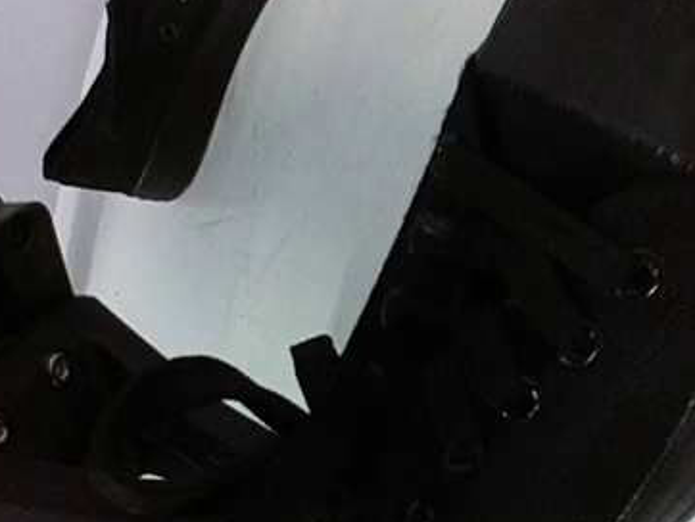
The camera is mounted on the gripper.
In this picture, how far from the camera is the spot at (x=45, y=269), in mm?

Close to 144 millimetres.

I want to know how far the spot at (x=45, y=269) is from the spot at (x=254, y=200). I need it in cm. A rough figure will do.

Around 15 centimetres.

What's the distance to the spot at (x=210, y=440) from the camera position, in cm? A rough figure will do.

The depth is 12 centimetres.

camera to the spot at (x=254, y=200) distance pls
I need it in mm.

Close to 286 millimetres.

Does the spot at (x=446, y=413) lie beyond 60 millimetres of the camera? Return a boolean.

true

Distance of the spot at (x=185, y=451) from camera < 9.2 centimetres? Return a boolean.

false

